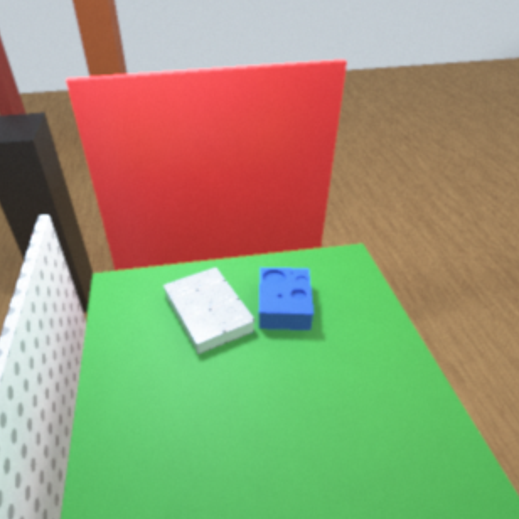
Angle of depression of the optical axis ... 40°
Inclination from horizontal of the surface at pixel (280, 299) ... 0°
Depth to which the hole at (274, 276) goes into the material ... 0.011 meters
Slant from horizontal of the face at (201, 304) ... 0°
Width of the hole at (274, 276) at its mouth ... 0.053 meters
